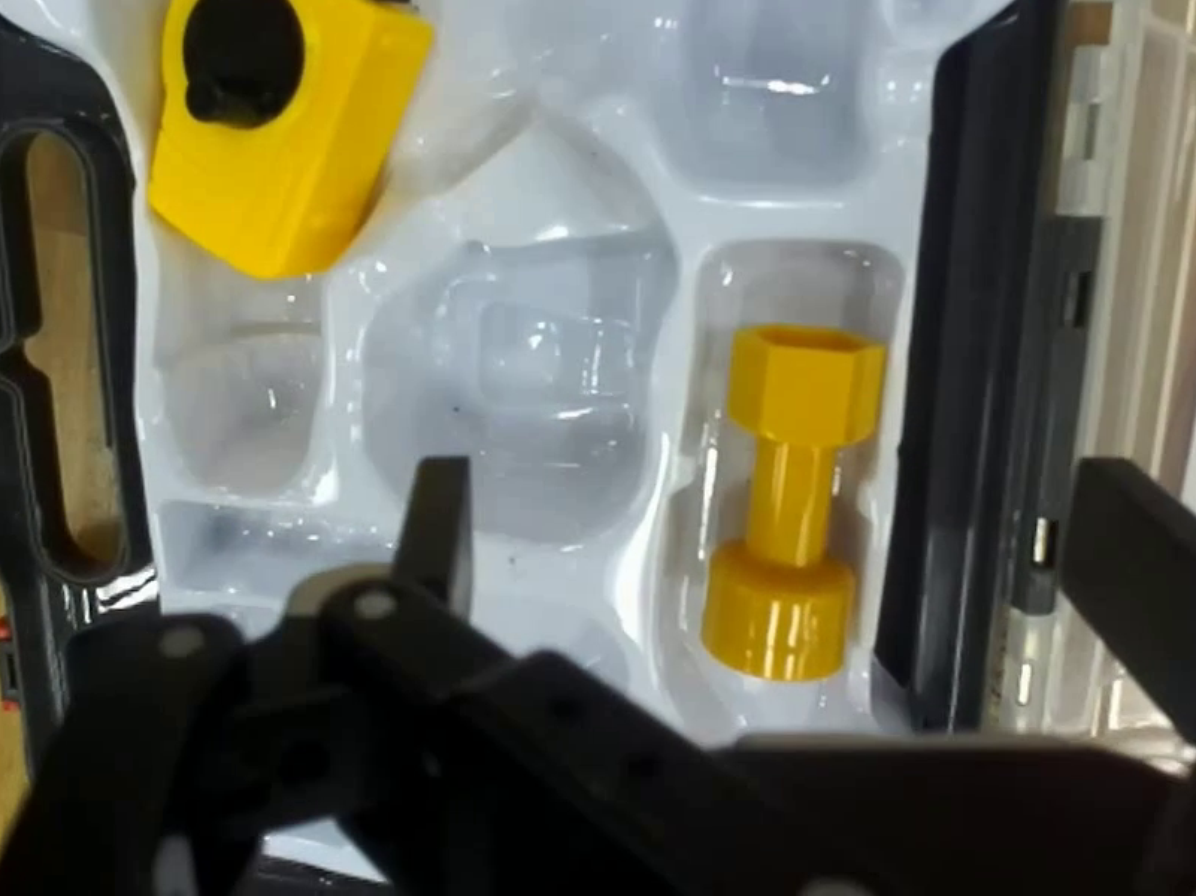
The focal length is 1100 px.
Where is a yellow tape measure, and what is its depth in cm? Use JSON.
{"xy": [293, 163], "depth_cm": 21.4}
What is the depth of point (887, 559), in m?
0.211
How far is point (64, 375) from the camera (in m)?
0.257
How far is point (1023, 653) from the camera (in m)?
0.212
